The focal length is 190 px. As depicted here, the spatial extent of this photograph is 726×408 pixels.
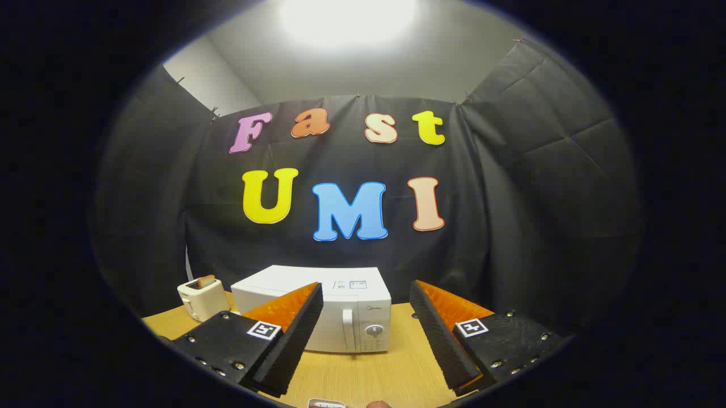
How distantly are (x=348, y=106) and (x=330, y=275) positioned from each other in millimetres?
990

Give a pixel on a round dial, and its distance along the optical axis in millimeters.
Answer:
(372, 330), 335 millimeters

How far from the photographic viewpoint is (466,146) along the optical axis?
83.2 cm

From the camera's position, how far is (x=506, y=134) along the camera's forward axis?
60.6cm

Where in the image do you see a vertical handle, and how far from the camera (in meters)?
[347,330], 0.340 meters

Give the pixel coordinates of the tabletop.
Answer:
(396, 363)

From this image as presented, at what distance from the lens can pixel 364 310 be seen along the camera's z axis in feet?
1.11

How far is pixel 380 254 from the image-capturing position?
0.81m

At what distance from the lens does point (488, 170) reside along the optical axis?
28.93 inches

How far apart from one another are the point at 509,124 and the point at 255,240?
1.35m

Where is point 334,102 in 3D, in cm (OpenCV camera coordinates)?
(-19.9, -73.8, 91.2)

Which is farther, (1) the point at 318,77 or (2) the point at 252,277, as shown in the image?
(1) the point at 318,77

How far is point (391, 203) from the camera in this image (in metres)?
0.84

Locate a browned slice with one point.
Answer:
[206, 280]

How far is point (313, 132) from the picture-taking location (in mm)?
876

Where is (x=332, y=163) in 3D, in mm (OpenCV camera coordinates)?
(-171, -262, 850)

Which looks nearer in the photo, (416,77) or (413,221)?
(413,221)

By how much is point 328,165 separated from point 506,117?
91.7 centimetres

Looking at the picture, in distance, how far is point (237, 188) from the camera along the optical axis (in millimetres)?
793

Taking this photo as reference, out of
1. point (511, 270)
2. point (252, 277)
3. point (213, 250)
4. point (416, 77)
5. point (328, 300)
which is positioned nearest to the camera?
point (328, 300)

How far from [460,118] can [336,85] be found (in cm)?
163.4
